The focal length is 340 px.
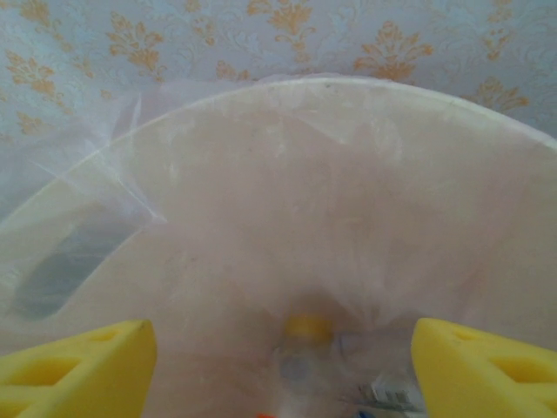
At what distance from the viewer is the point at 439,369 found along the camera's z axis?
7.9 centimetres

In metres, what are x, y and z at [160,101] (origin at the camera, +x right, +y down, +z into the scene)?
(-0.123, -0.106, 0.343)

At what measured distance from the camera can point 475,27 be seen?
0.238m

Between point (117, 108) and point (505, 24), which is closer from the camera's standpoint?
point (505, 24)

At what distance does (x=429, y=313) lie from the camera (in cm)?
19.9

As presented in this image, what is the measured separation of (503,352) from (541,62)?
26.7 centimetres

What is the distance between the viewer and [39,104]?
388 mm

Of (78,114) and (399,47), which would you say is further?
(78,114)

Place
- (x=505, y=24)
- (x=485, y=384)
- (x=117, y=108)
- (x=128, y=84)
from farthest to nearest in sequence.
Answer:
1. (x=117, y=108)
2. (x=128, y=84)
3. (x=505, y=24)
4. (x=485, y=384)

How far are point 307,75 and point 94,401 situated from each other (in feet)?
0.916

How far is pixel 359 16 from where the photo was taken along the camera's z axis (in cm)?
24.6

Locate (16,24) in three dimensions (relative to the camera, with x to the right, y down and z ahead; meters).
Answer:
(-0.241, -0.165, 0.307)

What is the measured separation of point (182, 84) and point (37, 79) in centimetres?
16.6

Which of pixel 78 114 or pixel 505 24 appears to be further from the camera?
pixel 78 114

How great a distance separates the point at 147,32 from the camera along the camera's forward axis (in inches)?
11.36

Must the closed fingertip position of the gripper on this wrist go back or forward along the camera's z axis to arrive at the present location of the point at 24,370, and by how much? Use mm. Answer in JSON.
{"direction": "back", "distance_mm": 26}

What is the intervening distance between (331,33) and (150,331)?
249mm

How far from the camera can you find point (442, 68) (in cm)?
26.6

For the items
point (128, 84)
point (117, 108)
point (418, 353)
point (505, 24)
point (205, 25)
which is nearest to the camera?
point (418, 353)

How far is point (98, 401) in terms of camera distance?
6.7cm

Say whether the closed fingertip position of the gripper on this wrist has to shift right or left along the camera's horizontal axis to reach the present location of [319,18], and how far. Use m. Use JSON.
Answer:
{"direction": "right", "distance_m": 0.028}

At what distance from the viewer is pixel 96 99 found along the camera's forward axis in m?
0.365

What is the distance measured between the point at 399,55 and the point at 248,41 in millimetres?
122

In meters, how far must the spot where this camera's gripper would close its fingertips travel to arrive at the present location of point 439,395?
0.040

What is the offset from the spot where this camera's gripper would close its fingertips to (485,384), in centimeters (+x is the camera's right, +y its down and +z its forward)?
(3.7, -0.2, -3.1)

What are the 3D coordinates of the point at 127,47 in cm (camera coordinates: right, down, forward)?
(-13.9, -14.3, 30.4)

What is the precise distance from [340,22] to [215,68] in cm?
11.7
